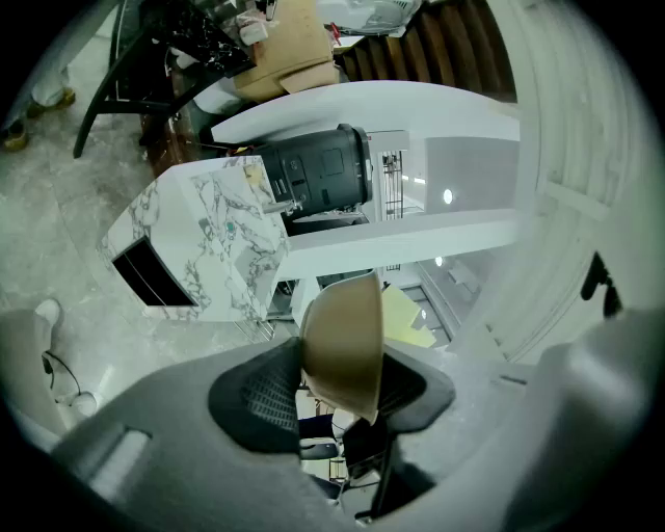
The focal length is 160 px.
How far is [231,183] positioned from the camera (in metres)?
0.510

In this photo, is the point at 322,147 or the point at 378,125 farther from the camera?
the point at 378,125

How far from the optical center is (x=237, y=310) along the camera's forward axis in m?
0.416

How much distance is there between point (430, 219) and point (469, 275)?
5.603 m

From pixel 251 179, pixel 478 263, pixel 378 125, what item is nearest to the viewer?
pixel 251 179

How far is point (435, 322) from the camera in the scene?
5415 mm

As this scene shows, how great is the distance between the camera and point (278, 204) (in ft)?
2.013

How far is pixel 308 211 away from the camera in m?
1.123

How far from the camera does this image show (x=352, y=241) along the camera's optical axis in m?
0.858

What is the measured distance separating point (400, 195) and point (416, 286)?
157.66 inches

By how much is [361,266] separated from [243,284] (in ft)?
2.328

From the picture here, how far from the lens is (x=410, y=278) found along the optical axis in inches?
258.45

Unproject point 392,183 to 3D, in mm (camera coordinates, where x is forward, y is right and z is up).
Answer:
(5320, 2263, 2999)

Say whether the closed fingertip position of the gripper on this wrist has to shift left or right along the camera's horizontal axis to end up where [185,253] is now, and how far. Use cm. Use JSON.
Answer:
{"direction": "left", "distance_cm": 35.6}

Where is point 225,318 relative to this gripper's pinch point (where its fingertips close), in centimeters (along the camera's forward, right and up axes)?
(33.8, -36.1, -13.2)

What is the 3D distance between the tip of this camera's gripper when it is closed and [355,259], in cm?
83.0

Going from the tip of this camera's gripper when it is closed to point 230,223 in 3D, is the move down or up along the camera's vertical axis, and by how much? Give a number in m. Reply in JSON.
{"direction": "up", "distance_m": 0.215}

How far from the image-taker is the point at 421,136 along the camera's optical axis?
225.3cm

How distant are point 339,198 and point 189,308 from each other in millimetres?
1039

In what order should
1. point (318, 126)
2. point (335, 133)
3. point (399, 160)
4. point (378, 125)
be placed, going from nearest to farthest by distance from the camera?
point (335, 133), point (318, 126), point (378, 125), point (399, 160)

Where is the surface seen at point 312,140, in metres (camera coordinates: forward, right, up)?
(0.821, -0.122, 0.756)

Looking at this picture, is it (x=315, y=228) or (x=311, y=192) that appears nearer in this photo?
(x=311, y=192)

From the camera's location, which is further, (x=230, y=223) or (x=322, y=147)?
(x=322, y=147)

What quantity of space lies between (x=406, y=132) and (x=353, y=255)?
6.705 feet

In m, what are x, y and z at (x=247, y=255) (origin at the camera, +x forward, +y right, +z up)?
(0.668, -0.386, 0.036)

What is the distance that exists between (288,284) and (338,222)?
0.753 meters

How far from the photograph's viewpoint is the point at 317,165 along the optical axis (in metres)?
0.899
